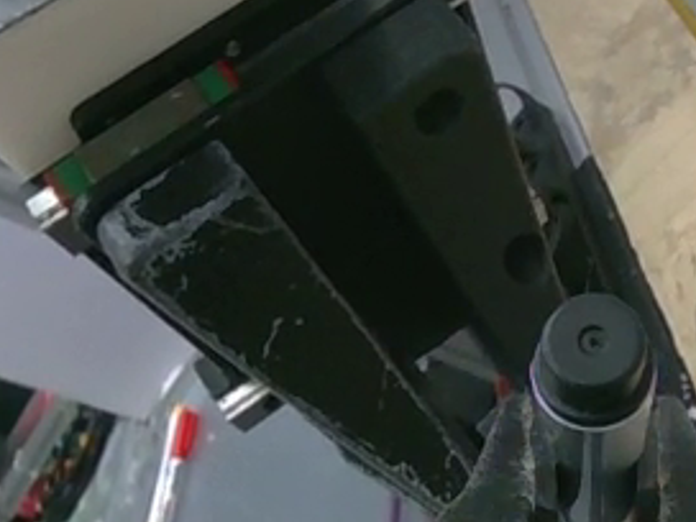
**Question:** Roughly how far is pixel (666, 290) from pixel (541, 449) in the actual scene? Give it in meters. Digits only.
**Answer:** 0.324

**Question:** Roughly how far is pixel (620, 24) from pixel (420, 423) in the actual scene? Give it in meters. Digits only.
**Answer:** 0.398

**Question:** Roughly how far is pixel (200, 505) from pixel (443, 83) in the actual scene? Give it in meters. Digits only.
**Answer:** 0.709

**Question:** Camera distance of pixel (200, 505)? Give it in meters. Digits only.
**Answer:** 0.832

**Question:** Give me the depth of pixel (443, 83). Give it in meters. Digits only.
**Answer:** 0.161

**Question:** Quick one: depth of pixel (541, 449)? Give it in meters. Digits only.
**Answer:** 0.111

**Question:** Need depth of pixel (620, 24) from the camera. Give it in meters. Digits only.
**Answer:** 0.536

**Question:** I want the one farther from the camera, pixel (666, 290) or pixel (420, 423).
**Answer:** pixel (666, 290)

